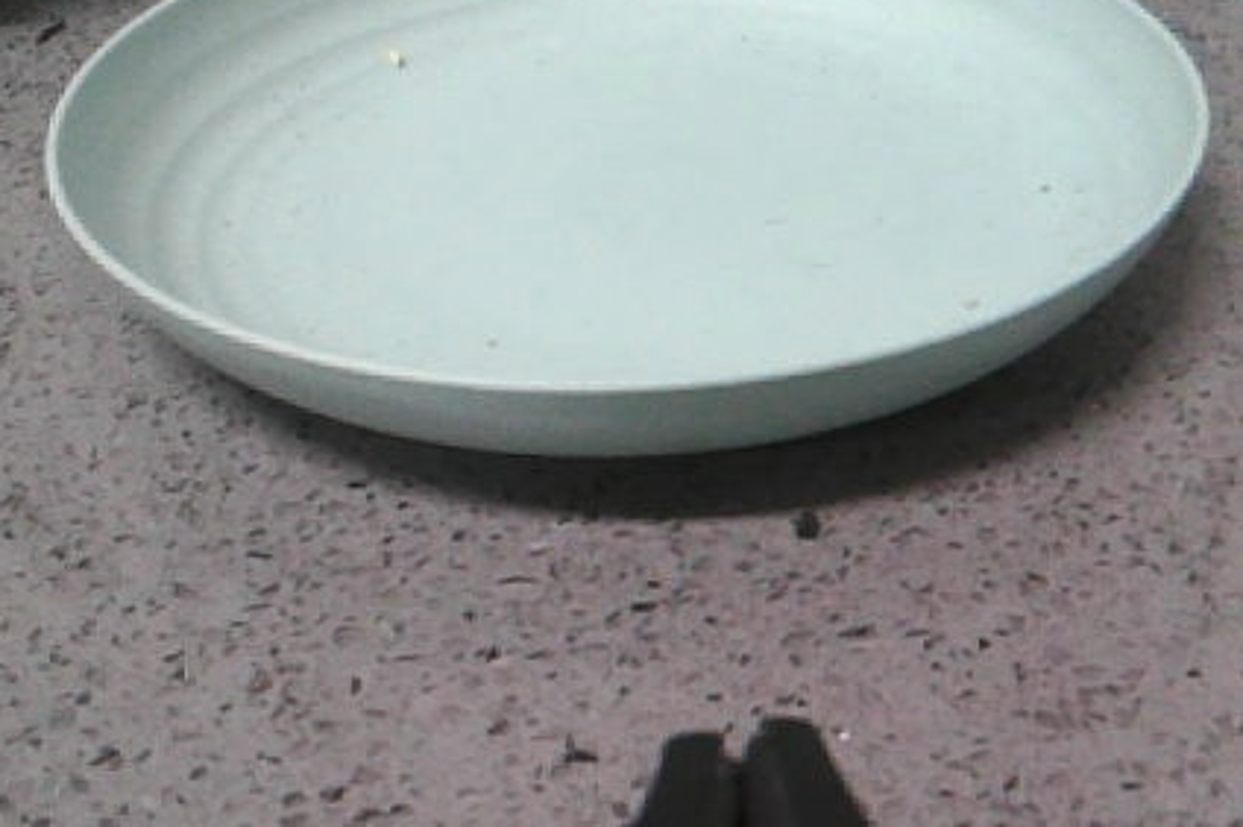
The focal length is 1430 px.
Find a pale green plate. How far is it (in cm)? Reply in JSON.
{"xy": [622, 151], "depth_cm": 28.6}
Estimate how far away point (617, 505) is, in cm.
20.6
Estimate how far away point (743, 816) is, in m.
0.097
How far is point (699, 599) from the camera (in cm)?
19.1
